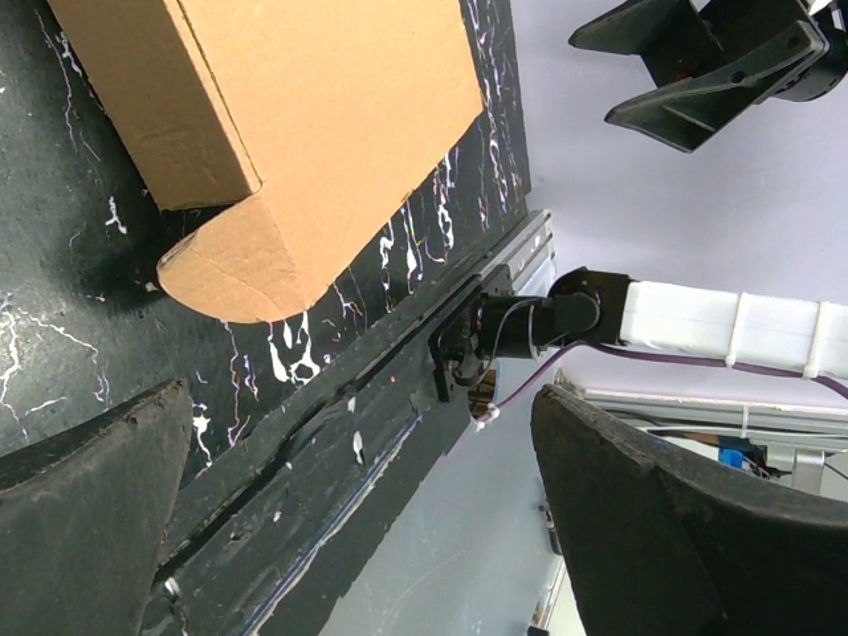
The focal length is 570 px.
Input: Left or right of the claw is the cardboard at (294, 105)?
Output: left
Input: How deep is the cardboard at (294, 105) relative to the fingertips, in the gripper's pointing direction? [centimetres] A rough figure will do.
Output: 15 cm
